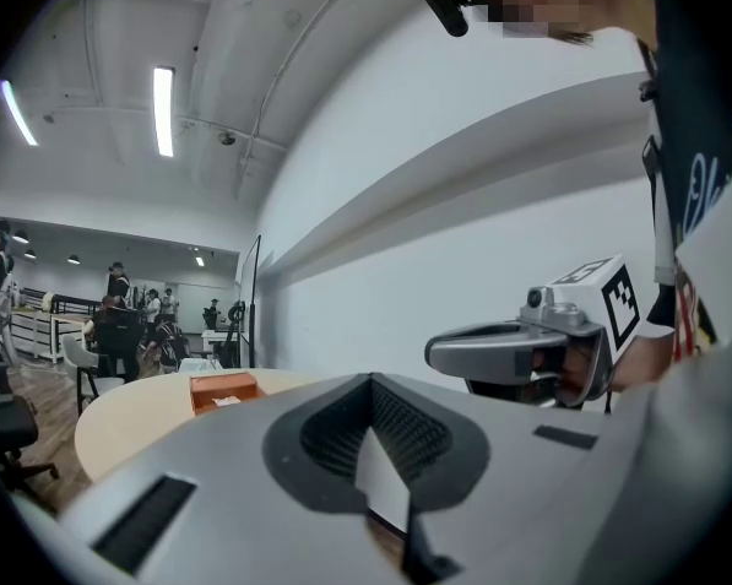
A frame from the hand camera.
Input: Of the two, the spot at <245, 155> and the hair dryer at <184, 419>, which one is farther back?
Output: The camera can't see the hair dryer from here.
Input: Give the pixel coordinates of any box.
Output: <220, 391>
